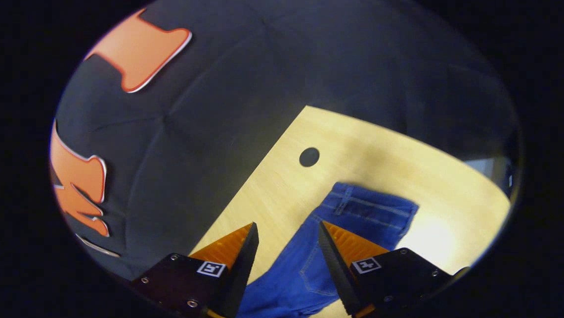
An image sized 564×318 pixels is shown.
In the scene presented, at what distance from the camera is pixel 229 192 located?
15.31 inches

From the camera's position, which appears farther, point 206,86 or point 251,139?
point 251,139

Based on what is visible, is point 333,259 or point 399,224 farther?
point 399,224

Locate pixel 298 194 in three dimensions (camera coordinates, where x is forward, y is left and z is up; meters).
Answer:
(0.313, -0.034, -0.082)

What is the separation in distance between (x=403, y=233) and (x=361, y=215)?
77mm

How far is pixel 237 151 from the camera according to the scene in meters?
0.33

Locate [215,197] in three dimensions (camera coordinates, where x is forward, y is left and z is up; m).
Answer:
(0.363, 0.167, -0.110)

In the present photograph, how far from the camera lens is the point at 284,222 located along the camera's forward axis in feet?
0.97

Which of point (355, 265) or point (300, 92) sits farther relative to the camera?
point (300, 92)

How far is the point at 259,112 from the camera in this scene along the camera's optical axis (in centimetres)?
31.2

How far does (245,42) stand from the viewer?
19.8 cm

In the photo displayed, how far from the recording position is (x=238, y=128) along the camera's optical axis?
0.987 ft

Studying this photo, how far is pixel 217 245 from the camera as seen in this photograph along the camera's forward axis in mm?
97

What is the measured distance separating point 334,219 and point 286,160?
20.4cm

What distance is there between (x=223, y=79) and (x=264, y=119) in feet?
0.46

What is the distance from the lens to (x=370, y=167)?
249 mm

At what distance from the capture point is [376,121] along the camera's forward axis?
48.0 cm

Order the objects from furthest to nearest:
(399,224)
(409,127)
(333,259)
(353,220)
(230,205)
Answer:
(409,127) > (230,205) > (353,220) > (399,224) > (333,259)

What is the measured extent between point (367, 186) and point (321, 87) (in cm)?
30.7

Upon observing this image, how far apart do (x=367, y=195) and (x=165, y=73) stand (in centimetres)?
37.2

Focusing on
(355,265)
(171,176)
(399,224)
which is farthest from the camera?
(171,176)

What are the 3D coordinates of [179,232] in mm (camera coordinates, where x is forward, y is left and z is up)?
(334, 294, -238)

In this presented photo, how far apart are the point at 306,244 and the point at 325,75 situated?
1.431 feet
